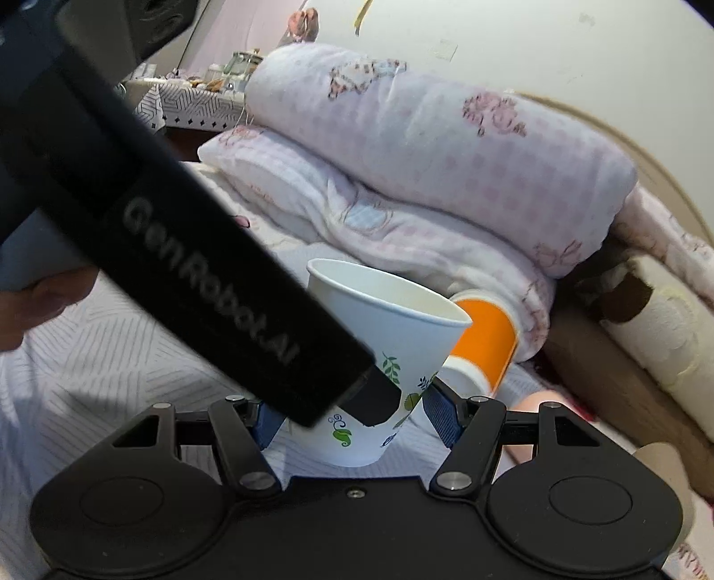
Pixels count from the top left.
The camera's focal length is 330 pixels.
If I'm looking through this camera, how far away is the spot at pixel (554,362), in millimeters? 431
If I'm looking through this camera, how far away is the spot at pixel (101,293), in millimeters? 206
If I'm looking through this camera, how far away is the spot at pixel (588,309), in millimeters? 440
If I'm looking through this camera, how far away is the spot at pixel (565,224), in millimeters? 319
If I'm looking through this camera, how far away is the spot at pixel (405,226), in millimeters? 408
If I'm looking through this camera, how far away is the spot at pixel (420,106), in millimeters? 356
